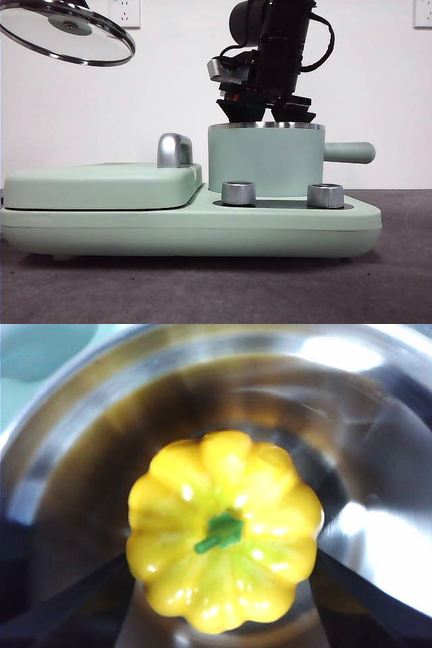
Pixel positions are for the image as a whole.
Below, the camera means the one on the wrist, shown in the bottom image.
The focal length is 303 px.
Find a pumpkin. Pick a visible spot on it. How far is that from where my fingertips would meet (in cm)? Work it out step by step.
Where the fingertips would meet: at (223, 557), depth ≈ 12.3 cm
Pumpkin: at (224, 530), depth ≈ 10.3 cm
Ahead = object depth − fingertip depth = 10.3 − 12.3 = -2.0 cm
Right of the fingertips ≈ 0.0 cm
Down from the fingertips ≈ -1.4 cm
Distance = √(ahead² + right² + down²) = √((-2.0)² + 0.0² + (-1.4)²) = 2.4 cm
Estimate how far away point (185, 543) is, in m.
0.105
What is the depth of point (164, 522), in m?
0.106
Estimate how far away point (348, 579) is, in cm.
9.2
